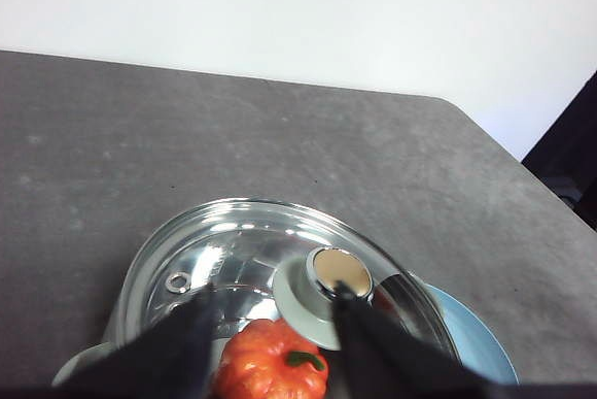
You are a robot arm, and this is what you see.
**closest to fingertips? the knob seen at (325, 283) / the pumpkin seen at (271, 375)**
The knob.

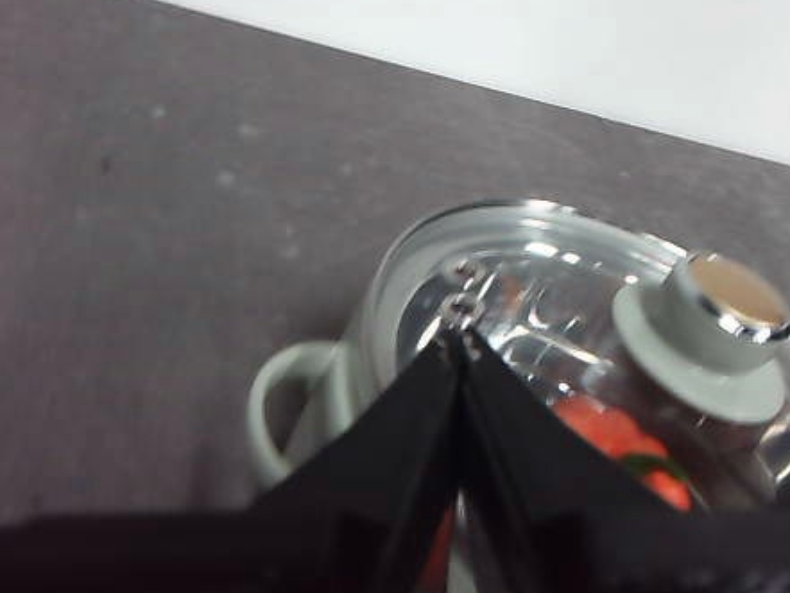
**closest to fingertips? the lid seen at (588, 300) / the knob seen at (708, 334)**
The knob.

